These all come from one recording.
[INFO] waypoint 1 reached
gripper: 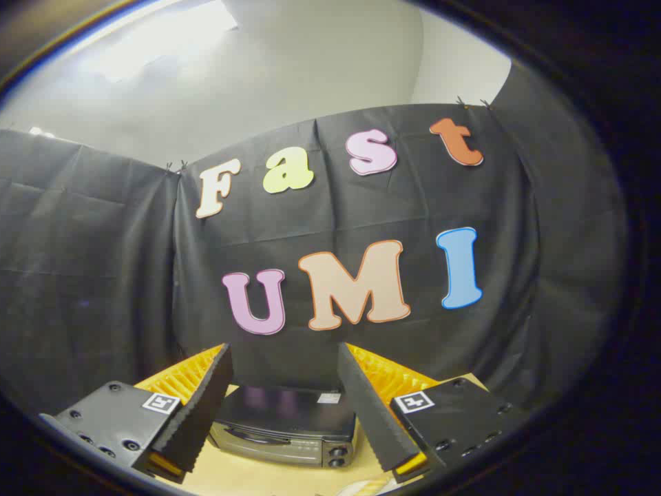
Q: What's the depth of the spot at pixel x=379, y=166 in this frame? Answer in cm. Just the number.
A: 79
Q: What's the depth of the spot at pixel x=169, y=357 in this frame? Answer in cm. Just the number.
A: 74
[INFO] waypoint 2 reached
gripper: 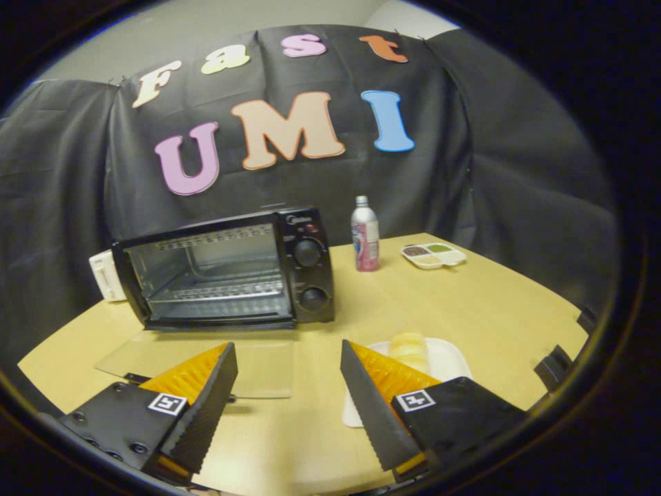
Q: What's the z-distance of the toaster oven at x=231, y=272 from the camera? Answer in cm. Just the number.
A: 46
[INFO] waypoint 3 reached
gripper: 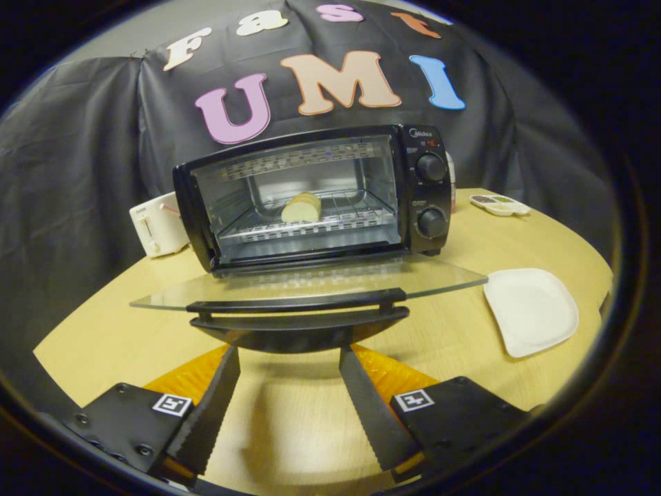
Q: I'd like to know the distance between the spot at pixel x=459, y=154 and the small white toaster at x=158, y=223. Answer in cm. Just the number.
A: 95
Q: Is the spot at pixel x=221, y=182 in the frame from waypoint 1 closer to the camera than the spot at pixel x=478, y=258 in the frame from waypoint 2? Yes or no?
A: No.
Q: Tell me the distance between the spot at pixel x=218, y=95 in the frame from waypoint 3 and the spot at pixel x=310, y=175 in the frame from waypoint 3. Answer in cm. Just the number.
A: 59
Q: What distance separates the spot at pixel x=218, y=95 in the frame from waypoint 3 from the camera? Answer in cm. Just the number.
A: 55
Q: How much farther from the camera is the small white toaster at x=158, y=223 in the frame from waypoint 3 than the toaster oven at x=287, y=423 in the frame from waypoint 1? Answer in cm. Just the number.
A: 7
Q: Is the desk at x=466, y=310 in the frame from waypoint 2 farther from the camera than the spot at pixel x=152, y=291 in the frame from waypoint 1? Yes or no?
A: No.
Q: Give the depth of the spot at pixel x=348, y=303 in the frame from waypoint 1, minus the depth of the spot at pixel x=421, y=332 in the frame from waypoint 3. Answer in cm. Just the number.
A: 55
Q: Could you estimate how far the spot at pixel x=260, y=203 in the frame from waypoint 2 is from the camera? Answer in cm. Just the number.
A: 73
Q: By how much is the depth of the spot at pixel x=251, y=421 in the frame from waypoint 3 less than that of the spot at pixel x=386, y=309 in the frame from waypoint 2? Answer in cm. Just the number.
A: 27
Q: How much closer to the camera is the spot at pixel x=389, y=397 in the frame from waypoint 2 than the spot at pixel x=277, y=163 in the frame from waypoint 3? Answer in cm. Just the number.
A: 22
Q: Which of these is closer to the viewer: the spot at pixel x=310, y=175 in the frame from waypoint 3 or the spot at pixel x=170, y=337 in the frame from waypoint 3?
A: spot at pixel x=170, y=337 in the frame from waypoint 3
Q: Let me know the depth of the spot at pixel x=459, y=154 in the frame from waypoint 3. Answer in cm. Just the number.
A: 64
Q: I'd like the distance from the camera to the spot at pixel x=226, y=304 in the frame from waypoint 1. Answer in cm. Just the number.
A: 83
